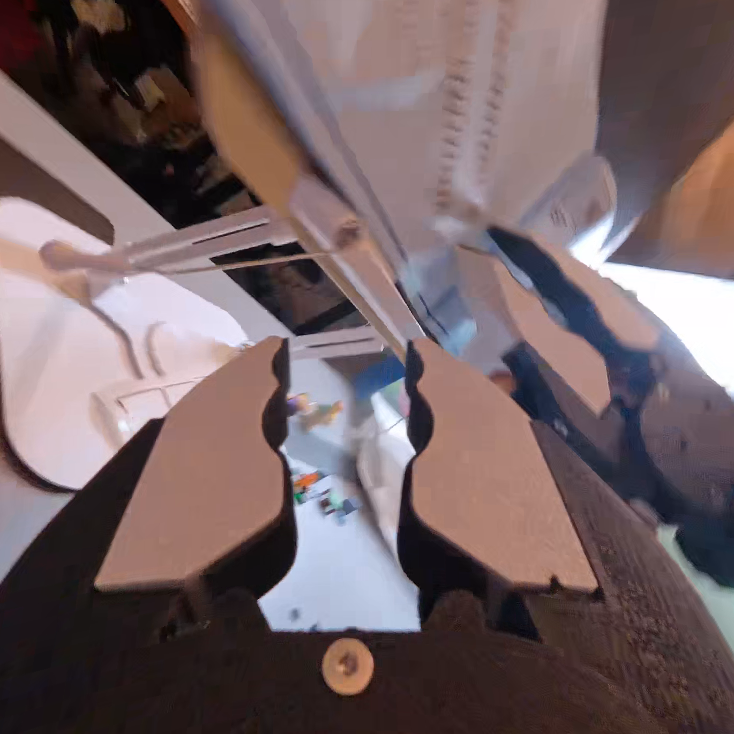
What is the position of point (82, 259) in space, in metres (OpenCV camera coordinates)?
(-0.156, -0.058, 0.230)

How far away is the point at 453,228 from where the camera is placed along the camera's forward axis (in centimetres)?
18.9

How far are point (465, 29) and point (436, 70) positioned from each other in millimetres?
14

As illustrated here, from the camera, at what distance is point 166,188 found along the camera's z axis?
1750mm

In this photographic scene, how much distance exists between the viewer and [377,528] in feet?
1.712

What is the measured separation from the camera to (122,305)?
10.45 inches

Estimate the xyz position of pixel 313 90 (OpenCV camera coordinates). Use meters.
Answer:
(-0.014, -0.072, 0.113)

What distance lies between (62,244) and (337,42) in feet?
0.684

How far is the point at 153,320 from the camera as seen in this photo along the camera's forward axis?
0.288 metres

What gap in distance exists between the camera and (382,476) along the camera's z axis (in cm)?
57.8

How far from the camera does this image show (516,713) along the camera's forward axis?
0.046 meters

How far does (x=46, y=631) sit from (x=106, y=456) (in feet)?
0.576

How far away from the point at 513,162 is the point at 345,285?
0.292ft

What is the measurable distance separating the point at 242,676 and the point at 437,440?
5.4 cm

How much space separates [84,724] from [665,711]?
0.064 metres

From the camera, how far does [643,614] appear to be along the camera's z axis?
6.0 cm

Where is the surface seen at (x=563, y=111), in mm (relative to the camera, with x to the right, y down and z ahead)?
(83, -109, 189)

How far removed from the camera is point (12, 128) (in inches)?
10.34
